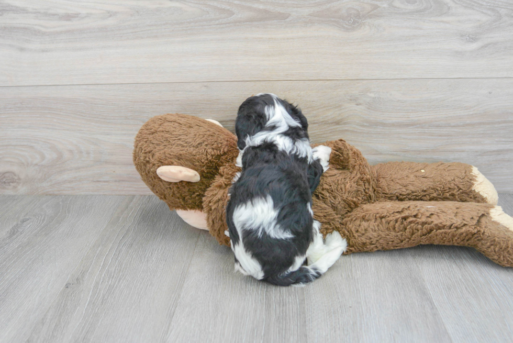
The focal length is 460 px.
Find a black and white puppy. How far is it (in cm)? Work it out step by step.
Position in the image: (278, 197)
Opposite edges: (267, 93), (287, 285)
Size in the image = sqrt((287 - 267)^2 + (285 - 93)^2) = 193 px
Real size ≈ 26.0 cm
Distance from the camera = focal length * real size / size in the image = 460 * 26.0 / 193 = 62.0 cm
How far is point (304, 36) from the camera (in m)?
0.732
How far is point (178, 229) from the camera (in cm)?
78.7
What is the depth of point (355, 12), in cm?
71.6
